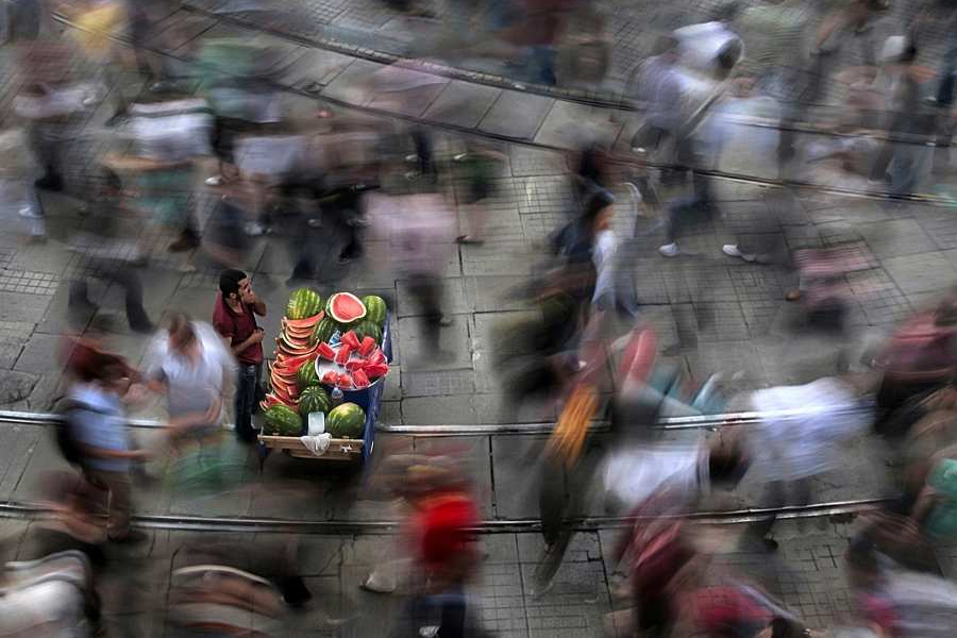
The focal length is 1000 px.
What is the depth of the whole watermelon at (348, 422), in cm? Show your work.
Endpoints: (325, 420), (365, 420)
Physical size ≈ 27.7 cm
Size in the image = 365 − 325 = 40 px
Distance from the camera = focal length × physical size / size in the image = 1000 × 27.7 / 40 = 692.5 cm
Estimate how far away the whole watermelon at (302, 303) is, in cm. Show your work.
Endpoints: (286, 303), (324, 303)
Physical size ≈ 27.9 cm
Size in the image = 324 − 286 = 38 px
Distance from the camera = focal length × physical size / size in the image = 1000 × 27.9 / 38 = 734.2 cm
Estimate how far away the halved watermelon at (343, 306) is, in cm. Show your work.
Endpoints: (325, 310), (367, 310)
Physical size ≈ 30.7 cm
Size in the image = 367 − 325 = 42 px
Distance from the camera = focal length × physical size / size in the image = 1000 × 30.7 / 42 = 731.0 cm
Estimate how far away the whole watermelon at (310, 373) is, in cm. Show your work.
Endpoints: (309, 359), (316, 386)
Physical size ≈ 19.2 cm
Size in the image = √((316 − 309)² + (386 − 359)²) = 28 px
Distance from the camera = focal length × physical size / size in the image = 1000 × 19.2 / 28 = 685.7 cm
